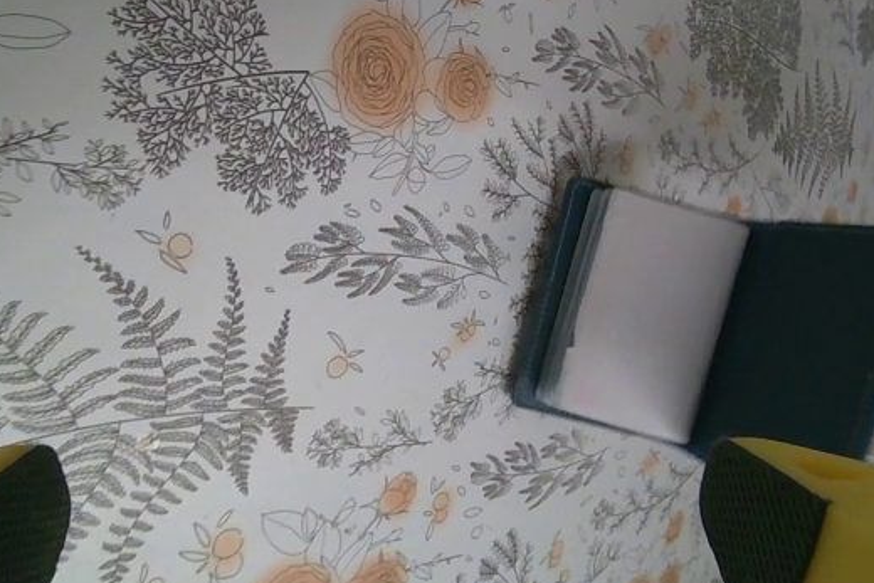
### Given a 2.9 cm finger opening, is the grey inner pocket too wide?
Yes

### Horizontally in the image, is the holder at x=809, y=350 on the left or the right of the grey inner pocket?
Right

